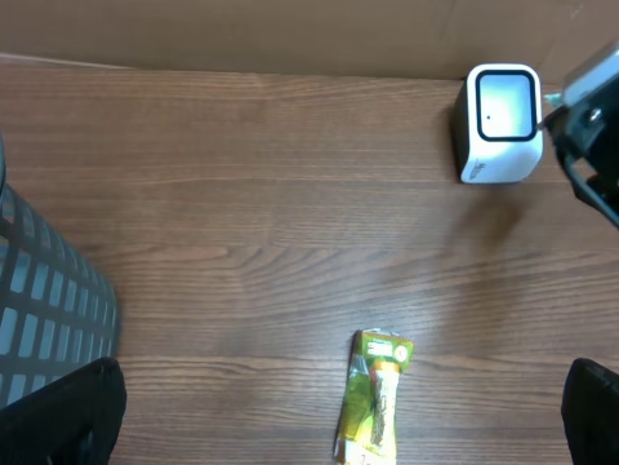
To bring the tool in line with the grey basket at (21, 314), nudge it left.
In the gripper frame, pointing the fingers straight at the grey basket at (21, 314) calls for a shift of 198 mm left and 87 mm down.
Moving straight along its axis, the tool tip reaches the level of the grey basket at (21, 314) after 139 mm.
